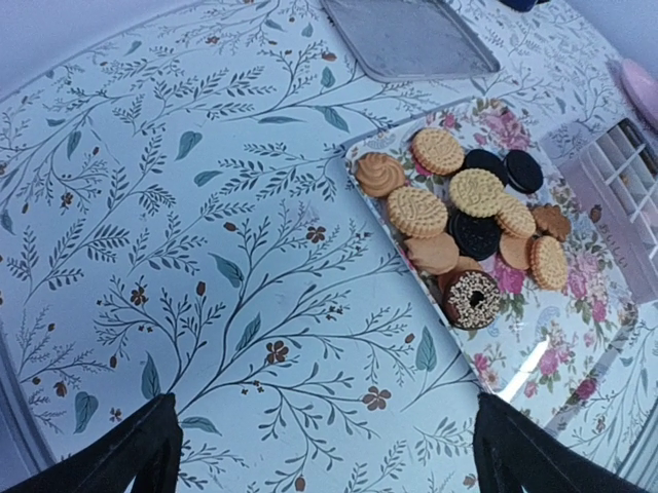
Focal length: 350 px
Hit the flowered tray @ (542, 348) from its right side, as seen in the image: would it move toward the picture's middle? Yes.
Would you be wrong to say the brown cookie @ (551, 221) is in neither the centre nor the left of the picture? No.
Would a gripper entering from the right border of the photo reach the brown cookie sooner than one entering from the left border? Yes.
